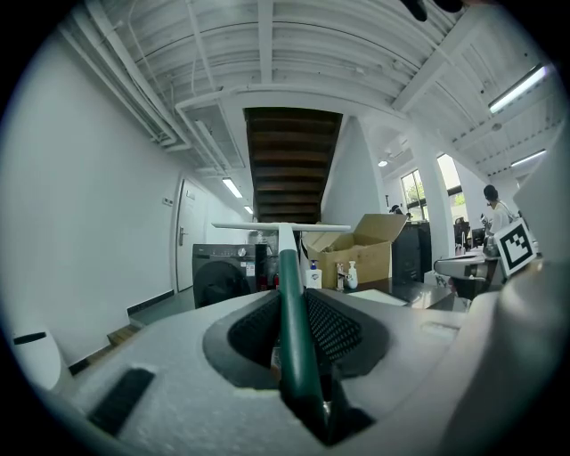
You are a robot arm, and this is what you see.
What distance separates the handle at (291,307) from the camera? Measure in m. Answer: 0.094m.
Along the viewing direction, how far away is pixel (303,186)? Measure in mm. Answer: 2276mm.
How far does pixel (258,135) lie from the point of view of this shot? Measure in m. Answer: 1.592m.
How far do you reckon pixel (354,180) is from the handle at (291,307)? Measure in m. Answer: 1.805m.
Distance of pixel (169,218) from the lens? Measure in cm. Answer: 170.6cm.
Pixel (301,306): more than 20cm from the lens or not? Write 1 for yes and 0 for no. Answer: 0
